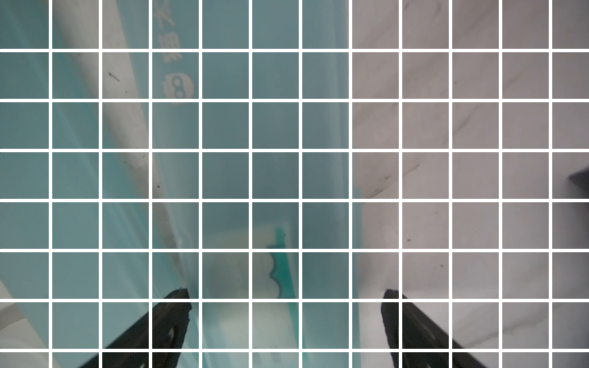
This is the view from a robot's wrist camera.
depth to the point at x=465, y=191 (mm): 88
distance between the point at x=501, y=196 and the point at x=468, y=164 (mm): 20
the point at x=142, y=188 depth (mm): 97
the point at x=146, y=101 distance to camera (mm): 87
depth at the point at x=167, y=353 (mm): 81
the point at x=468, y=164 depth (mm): 85
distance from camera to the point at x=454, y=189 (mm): 88
